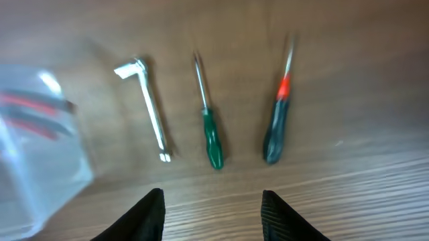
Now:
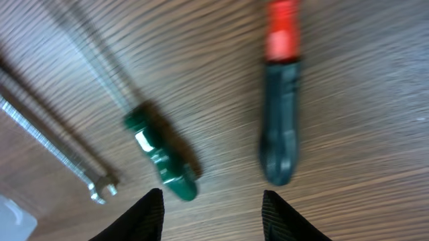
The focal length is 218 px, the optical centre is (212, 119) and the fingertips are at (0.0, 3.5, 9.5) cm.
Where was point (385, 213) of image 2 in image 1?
[326, 207]
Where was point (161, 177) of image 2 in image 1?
[207, 150]
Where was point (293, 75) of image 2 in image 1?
[284, 109]
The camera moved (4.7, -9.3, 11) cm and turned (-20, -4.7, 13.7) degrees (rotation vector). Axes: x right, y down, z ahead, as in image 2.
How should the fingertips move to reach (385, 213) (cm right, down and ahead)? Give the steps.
Match in image 1: (326, 207)
Lens distortion: small
With the camera's turn undone = (326, 207) rotated by (20, 4.7, -13.7) degrees = (352, 99)
Disparity in y = 99 - 213 = -114 px
Pixels from centre = 99 - 119 = -20 px
Depth = (focal length * move down - pixels from centre * move ahead) / disparity = (218 * (-9.3) - (-20) * 11) / (-114) = (-2027.4 - (-220)) / (-114) = -1807.4 / (-114) = 15.9 cm
Right of the camera: about 12.8 cm
Down from the camera: about 6.9 cm
From the fingertips = (right, down, depth) - fingertips = (12.8, 6.9, 15.9) - (0.0, 3.5, 9.5) = (12.8, 3.4, 6.4) cm
Is that point where the fingertips would close? no
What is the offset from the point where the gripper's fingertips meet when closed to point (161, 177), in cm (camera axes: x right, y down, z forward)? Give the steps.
Match in image 1: (207, 150)
Lens distortion: small
With the camera's turn undone = (207, 150) rotated by (20, 4.7, -13.7) degrees = (223, 72)
Disparity in y = 72 - 177 = -105 px
Pixels from centre = 72 - 119 = -47 px
Depth = (focal length * move down - pixels from centre * move ahead) / disparity = (218 * (-9.3) - (-47) * 11) / (-105) = (-2027.4 - (-517)) / (-105) = -1510.4 / (-105) = 14.4 cm
Right of the camera = (x - centre x) * depth / focal length = (161 - 212) * 14.4 / 218 = -3.4 cm
Down from the camera = (y - centre y) * depth / focal length = (177 - 119) * 14.4 / 218 = 3.8 cm
From the fingertips = (right, down, depth) - fingertips = (-3.4, 3.8, 14.4) - (0.0, 3.5, 9.5) = (-3.4, 0.3, 4.9) cm
Is that point where the fingertips would close? no
